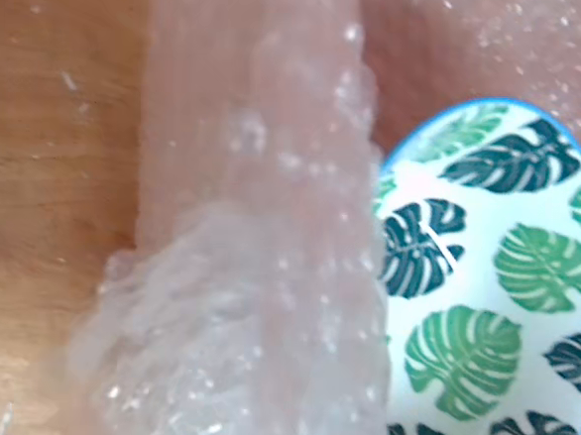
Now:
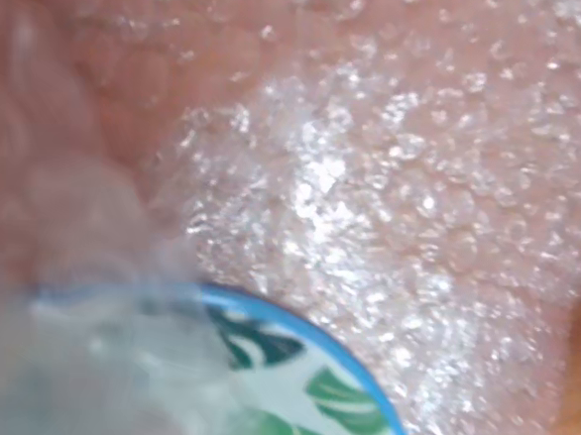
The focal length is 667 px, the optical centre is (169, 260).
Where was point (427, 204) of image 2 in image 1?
hidden
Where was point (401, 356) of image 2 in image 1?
hidden
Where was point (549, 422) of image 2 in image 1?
out of view
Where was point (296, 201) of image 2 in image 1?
hidden
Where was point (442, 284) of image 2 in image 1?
out of view
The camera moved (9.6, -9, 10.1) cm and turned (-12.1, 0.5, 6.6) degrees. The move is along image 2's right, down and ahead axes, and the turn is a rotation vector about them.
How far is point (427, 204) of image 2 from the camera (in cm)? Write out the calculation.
Same point in image 1: hidden, so can't triangulate
Estimated depth: about 16.5 cm
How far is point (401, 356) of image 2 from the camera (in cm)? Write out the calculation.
Same point in image 1: hidden, so can't triangulate
Estimated depth: about 17.5 cm
